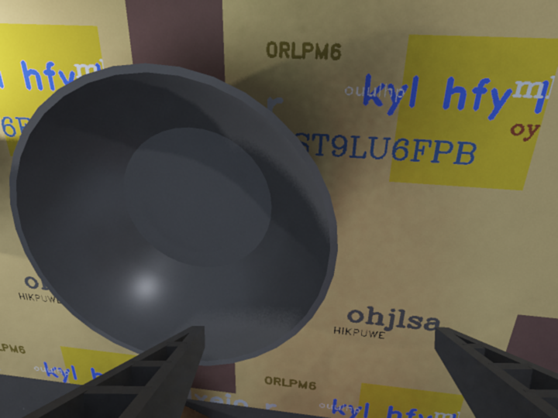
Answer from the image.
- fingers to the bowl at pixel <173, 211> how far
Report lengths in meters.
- Approx. 0.105 meters.
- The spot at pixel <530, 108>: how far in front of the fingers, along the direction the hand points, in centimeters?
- Approx. 4.1 centimeters.
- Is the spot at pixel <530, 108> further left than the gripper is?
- No.
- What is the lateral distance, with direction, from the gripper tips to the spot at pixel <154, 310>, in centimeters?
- 7.8 centimeters left.
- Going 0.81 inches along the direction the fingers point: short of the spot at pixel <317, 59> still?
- Yes.
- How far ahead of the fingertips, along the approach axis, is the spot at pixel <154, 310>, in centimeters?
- Approx. 7.0 centimeters.
